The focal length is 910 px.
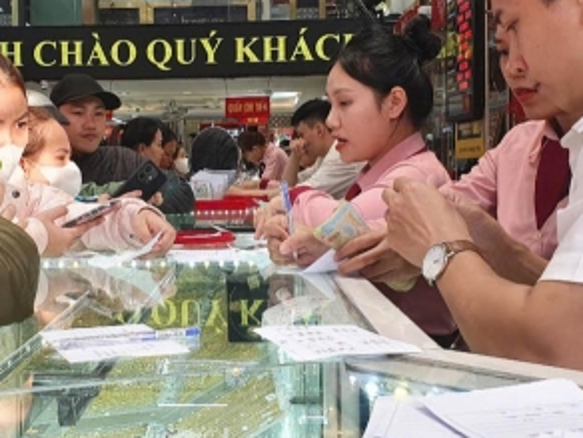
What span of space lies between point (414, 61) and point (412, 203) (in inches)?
48.0

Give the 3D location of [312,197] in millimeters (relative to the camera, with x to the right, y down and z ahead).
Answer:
(63, -68, 2828)

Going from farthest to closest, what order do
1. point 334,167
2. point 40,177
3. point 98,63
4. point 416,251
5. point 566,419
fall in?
point 98,63 → point 334,167 → point 40,177 → point 416,251 → point 566,419

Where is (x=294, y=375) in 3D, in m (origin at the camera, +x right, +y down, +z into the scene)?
(0.00, 0.19, 1.14)

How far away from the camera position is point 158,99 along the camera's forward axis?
1181 centimetres

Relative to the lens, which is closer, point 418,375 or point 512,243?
point 418,375

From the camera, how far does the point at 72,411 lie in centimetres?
111

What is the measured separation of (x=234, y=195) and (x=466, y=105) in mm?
1755

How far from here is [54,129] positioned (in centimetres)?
360

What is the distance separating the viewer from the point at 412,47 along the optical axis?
2857 millimetres

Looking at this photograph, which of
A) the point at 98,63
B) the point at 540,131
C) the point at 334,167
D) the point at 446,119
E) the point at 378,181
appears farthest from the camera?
the point at 98,63

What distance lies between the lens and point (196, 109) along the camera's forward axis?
13.8 meters

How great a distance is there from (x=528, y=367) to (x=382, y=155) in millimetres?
1685

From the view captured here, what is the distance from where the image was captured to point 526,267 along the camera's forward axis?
186 centimetres

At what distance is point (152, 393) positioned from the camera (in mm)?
1128

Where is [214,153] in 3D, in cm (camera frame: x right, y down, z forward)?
(-74, -63, 870)

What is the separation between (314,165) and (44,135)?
3.60 metres

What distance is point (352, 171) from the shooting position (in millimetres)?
4467

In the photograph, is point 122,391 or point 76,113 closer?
point 122,391

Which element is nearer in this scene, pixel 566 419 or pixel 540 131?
pixel 566 419

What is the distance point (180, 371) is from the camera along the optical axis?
44.6 inches

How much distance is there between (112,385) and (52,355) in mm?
170

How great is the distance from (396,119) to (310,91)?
337 inches
